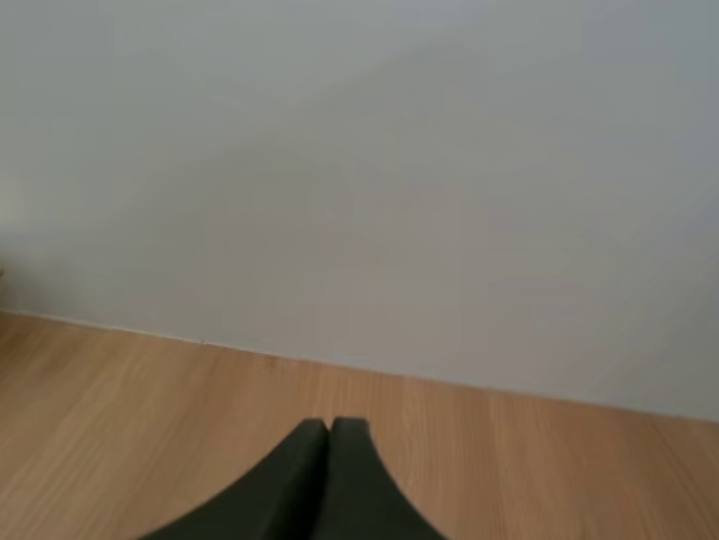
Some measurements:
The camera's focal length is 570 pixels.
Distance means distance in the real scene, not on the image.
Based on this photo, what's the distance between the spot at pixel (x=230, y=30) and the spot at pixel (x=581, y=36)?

Around 26.6 centimeters.

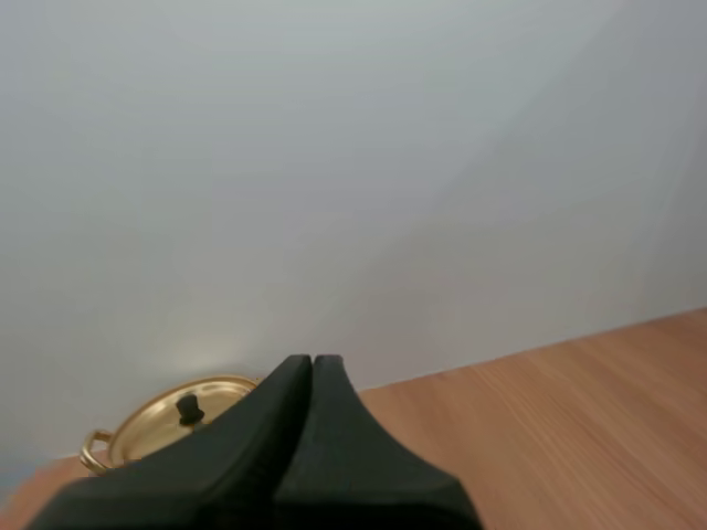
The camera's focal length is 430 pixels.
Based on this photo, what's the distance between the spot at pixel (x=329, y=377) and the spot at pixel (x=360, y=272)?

Around 45.1 centimeters.

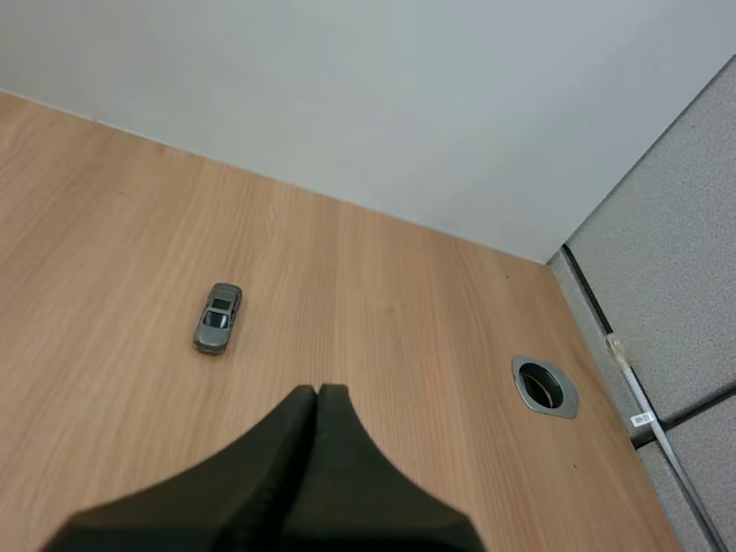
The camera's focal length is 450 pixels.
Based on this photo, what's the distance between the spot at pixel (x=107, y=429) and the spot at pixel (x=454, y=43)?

Around 45.0 centimeters.

